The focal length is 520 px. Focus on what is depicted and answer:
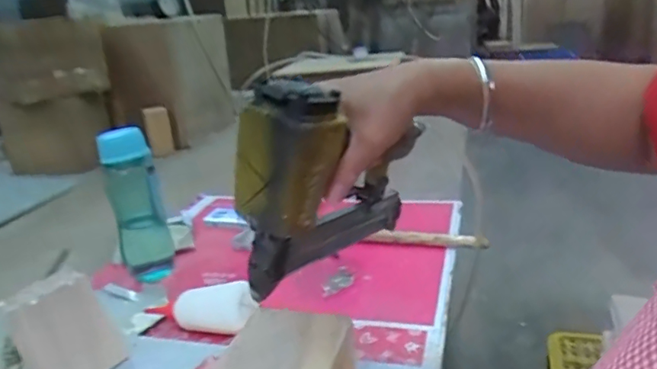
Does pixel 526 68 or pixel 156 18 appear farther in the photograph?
pixel 156 18

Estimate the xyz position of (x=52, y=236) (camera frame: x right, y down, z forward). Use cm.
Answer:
(-59.9, 11.3, 112.9)

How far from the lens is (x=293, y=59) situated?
1.673 metres

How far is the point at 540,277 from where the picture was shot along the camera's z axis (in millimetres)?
2105

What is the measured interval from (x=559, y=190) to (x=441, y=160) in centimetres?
151.1

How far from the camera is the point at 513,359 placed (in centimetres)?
155.6

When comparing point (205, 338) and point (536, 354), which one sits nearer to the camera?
point (205, 338)

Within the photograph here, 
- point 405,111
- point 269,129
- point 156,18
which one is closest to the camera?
point 269,129

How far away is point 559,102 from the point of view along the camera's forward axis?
16.71 inches

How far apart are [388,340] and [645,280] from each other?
209.7cm

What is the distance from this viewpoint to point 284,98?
1.085ft

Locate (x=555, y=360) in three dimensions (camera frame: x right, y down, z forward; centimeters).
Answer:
(48.9, 37.9, 112.2)

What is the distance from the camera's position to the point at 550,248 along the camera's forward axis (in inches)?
87.05

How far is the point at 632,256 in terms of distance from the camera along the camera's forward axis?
7.615 ft

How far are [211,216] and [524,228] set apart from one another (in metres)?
1.557

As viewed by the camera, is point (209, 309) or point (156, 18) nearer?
point (209, 309)

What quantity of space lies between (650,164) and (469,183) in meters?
0.678

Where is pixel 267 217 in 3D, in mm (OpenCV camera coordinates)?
(-43, 23, 362)

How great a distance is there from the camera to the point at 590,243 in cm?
232.0

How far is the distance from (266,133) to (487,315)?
1663mm

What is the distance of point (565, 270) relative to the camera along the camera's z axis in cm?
220.3

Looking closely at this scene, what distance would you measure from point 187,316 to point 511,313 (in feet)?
5.010

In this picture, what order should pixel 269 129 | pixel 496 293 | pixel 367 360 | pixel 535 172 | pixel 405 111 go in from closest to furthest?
pixel 269 129 → pixel 405 111 → pixel 367 360 → pixel 496 293 → pixel 535 172
